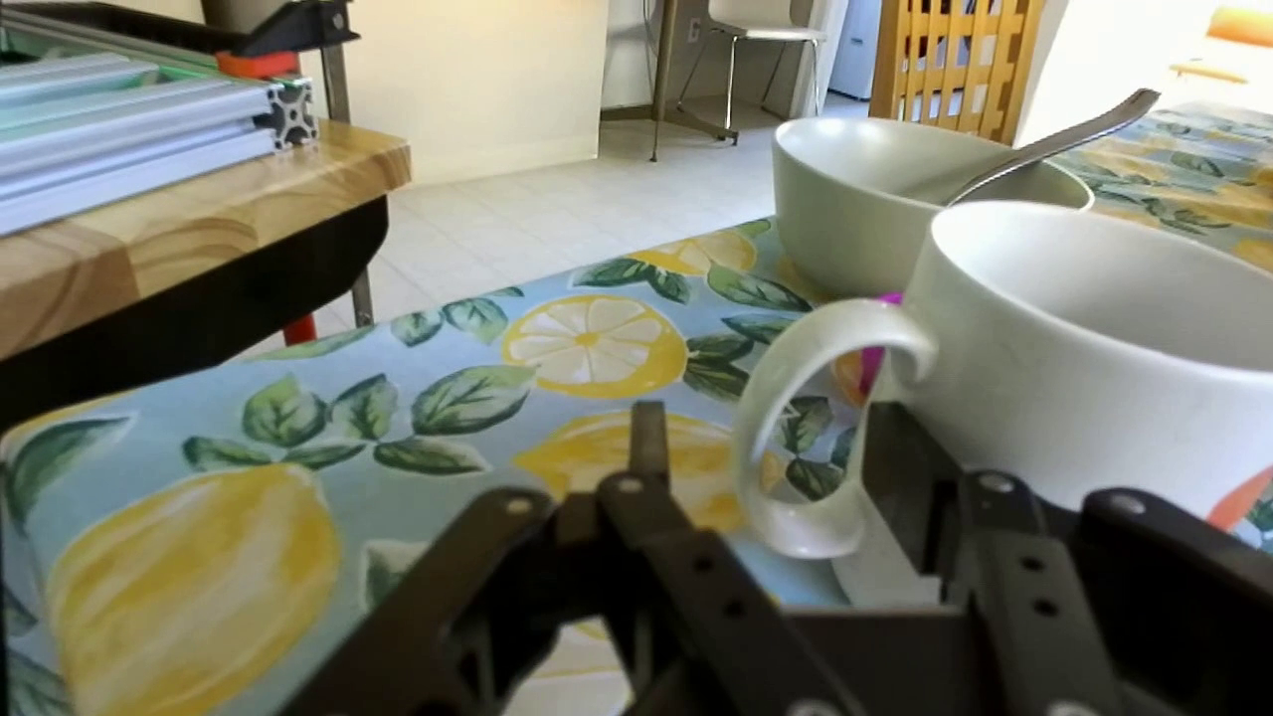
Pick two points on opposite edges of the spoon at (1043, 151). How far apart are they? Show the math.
Real size ≈ 12.5 cm
Opposite edges: (951, 196), (1160, 95)
Apparent size = √((1160 − 951)² + (196 − 95)²) = 232 px
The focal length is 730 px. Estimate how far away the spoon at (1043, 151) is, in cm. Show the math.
Depth = focal length × real size ÷ apparent size = 730 × 12.5 ÷ 232 = 39.3 cm
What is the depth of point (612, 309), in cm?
32.1
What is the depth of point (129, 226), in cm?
32.7
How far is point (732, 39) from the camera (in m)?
3.74
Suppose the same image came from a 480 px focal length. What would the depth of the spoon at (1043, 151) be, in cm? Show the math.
Depth = focal length × real size ÷ apparent size = 480 × 12.5 ÷ 232 = 25.9 cm
